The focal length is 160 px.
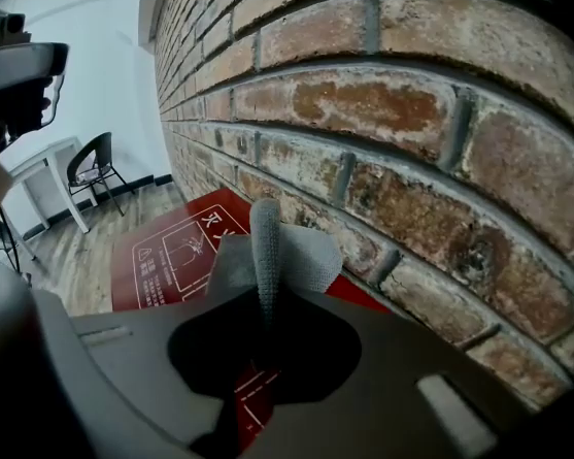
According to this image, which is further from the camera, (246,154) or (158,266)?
(246,154)

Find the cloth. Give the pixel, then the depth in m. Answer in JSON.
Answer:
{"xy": [266, 249], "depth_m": 0.103}

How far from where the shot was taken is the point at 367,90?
7.2 centimetres

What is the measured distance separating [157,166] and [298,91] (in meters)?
1.85

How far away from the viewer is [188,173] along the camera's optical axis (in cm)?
59.6

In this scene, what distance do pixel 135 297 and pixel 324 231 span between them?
0.19 m

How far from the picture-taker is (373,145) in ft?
0.29

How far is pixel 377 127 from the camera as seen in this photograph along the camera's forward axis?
3.19 inches

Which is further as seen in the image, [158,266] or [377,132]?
[158,266]

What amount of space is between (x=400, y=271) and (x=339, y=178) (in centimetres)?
9.1

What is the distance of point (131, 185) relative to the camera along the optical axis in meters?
1.17

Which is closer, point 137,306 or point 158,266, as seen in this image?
point 137,306

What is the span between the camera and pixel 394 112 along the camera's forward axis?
0.228ft

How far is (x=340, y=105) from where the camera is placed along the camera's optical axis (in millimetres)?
89

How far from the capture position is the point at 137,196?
1.13 metres

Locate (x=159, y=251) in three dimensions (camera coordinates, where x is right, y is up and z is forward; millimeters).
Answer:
(-137, -27, 139)

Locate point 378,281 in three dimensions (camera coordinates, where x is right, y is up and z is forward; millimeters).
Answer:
(84, -48, 133)
